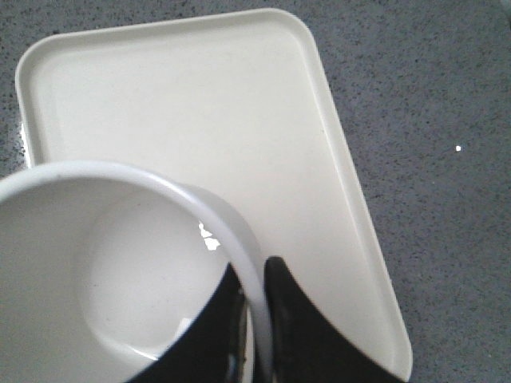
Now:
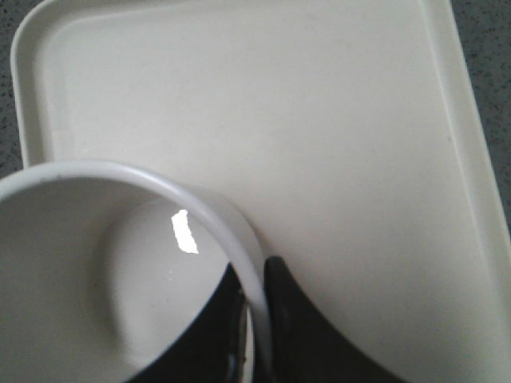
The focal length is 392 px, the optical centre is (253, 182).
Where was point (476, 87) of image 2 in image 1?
[337, 100]
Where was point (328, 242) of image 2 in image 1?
[249, 202]
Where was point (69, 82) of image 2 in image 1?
[58, 98]
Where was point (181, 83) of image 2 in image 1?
[142, 98]
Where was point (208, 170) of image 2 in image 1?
[164, 157]
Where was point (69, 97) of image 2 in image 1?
[58, 109]
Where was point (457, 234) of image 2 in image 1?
[331, 193]
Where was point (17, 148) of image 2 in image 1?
[19, 145]
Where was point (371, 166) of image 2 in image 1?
[275, 151]
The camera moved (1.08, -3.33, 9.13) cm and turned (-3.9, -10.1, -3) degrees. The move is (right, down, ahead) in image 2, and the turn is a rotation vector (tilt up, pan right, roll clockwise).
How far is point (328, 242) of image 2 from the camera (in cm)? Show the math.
Match in image 1: (249, 202)
Lens distortion: small
Without the rotation = (249, 202) rotated by (3.9, 10.1, 3) degrees = (318, 177)
Parallax in y = 177 - 242 = -65 px
Pixels from centre = 177 - 182 = -5 px
Depth = (focal length × move down - pixels from centre × move ahead) / parallax = (392 × (-3.33) - (-5) × 9.13) / (-65) = (-1305.36 - (-45.65)) / (-65) = -1259.71 / (-65) = 19.4 cm
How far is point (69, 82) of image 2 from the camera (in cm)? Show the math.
Match in image 1: (58, 98)
Lens distortion: small
Without the rotation = (58, 98) rotated by (3.9, 10.1, 3) degrees = (140, 68)
Parallax in x = 140 - 69 = 71 px
Pixels from centre = 140 - 253 = -113 px
Depth = (focal length × move right - pixels from centre × move ahead) / parallax = (392 × 1.08 - (-113) × 9.13) / 71 = (423.36 - (-1031.69)) / 71 = 1455.05 / 71 = 20.5 cm
